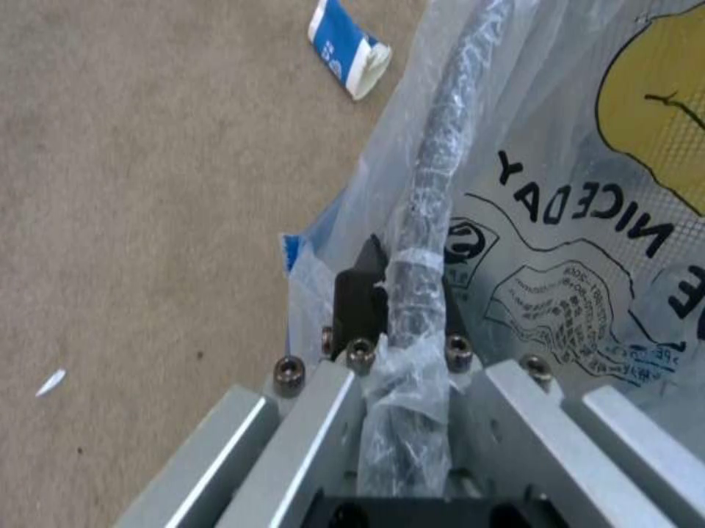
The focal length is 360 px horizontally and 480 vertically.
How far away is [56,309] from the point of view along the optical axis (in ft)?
1.263

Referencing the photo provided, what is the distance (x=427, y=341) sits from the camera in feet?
0.343

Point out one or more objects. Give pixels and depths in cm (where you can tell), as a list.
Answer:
- black rim wire (427,221)
- liner (587,205): 19.5 cm

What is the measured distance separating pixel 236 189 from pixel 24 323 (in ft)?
0.818

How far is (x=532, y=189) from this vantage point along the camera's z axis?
199mm

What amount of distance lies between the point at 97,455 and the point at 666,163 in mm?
486

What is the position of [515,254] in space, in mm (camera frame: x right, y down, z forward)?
(101, -6, 226)

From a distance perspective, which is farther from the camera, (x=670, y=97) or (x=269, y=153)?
(x=269, y=153)

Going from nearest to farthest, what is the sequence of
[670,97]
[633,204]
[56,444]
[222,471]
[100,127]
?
[222,471]
[670,97]
[633,204]
[56,444]
[100,127]

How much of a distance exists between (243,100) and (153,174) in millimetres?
141

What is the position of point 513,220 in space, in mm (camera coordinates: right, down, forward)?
(94, -21, 213)

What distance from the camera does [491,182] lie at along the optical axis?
0.203m

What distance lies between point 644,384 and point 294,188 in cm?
38.5

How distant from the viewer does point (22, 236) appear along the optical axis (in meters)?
0.400

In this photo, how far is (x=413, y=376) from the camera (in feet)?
0.325

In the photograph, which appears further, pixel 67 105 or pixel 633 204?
pixel 67 105

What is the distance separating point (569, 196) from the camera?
19.5cm

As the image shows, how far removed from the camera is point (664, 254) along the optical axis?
0.188 m
